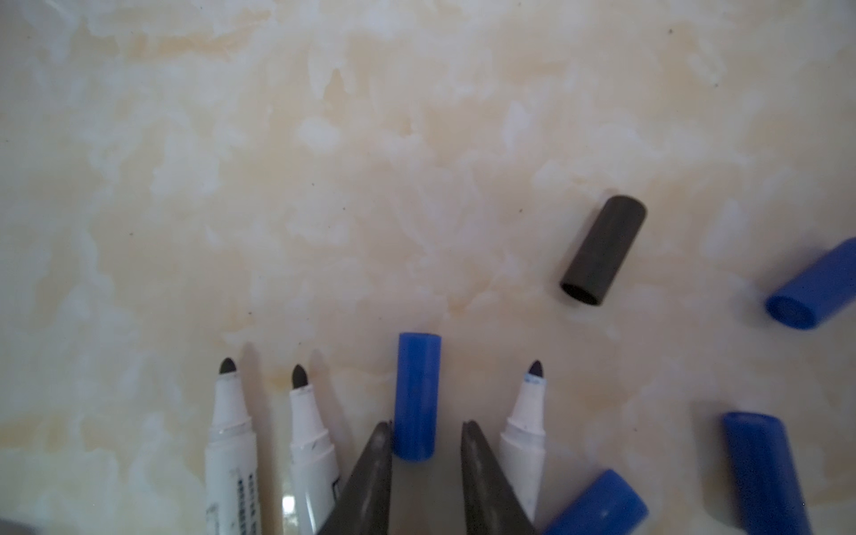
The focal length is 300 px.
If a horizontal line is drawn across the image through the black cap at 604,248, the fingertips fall below it.
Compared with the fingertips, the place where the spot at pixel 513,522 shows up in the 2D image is lower.
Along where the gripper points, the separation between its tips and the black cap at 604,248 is 2.8 cm.
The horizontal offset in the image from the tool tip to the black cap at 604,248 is 6.0 cm right.
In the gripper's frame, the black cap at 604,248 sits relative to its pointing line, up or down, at 4.9 cm up.
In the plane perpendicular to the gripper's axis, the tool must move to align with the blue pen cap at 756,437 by 10.1 cm right and 0.4 cm up.
